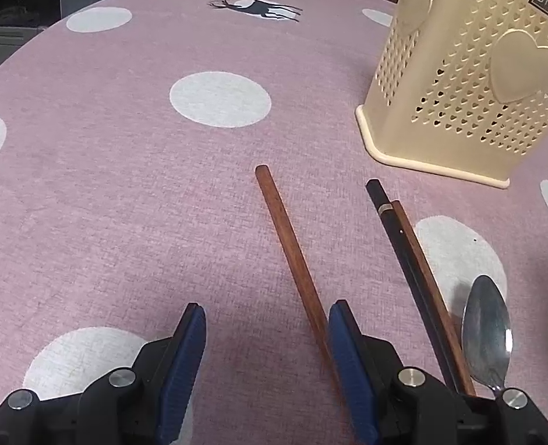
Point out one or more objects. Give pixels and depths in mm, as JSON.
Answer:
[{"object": "metal spoon", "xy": [488, 335], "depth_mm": 146}, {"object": "cream perforated utensil holder", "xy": [482, 84], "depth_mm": 171}, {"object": "black chopstick", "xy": [406, 270], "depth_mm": 174}, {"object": "brown chopstick", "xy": [296, 270], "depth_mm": 161}, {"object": "pink dotted worktop", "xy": [127, 177], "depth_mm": 177}]

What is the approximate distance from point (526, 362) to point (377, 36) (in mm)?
376

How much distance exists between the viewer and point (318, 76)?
280 millimetres

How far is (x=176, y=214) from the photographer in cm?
17.0

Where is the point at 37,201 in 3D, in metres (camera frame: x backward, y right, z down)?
(-0.156, -0.123, -0.011)

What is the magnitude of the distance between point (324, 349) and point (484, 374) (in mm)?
86

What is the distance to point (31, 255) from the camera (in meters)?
0.139

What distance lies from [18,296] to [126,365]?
0.196 feet

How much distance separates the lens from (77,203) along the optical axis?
0.529ft

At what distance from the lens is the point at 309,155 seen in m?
0.214

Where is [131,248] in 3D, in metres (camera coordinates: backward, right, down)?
(-0.154, -0.065, 0.012)

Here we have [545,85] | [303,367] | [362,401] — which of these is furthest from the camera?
[545,85]

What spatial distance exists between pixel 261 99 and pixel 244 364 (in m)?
0.179

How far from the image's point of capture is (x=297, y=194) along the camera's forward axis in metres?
0.192

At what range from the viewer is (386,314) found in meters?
0.159

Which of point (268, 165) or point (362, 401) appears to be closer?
point (362, 401)

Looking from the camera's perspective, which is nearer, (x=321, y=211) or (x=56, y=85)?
(x=321, y=211)

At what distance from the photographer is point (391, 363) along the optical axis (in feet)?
0.265
